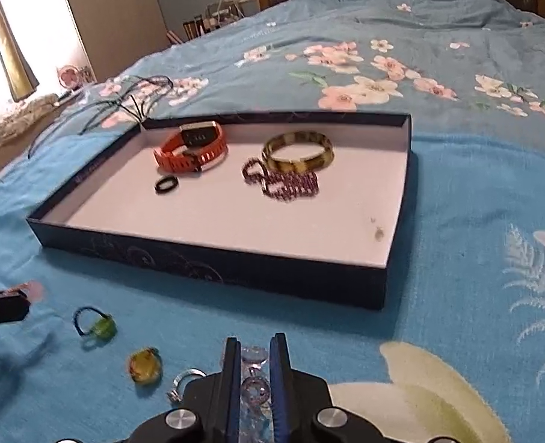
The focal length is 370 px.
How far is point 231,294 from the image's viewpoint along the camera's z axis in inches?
8.33

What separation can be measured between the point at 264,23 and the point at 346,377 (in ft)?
5.240

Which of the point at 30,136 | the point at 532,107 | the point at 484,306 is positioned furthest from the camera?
the point at 30,136

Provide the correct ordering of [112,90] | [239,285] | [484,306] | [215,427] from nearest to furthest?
[215,427] → [484,306] → [239,285] → [112,90]

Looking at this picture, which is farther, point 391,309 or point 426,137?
point 426,137

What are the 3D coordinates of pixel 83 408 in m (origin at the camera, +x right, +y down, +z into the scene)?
(-0.102, 0.099, 0.161)

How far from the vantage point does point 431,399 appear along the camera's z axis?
5.47 inches

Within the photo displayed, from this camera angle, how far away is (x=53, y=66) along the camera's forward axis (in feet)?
7.106

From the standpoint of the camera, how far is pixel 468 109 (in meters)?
0.518

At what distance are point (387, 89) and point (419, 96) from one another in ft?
0.181

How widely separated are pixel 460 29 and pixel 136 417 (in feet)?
4.870

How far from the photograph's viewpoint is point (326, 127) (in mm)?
328

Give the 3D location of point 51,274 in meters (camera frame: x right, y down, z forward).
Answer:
(-0.178, 0.040, 0.258)

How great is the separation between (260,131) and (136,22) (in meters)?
2.717

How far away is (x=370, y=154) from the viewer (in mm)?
307

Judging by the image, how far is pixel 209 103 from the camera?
2.061 ft

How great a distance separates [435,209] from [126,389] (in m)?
0.224

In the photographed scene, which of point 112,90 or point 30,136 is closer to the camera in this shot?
point 112,90

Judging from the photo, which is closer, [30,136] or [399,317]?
[399,317]

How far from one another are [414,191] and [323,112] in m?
0.117

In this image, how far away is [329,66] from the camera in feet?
2.120

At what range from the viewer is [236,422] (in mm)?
77

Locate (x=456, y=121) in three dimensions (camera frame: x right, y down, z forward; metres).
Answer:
(0.265, -0.149, 0.474)
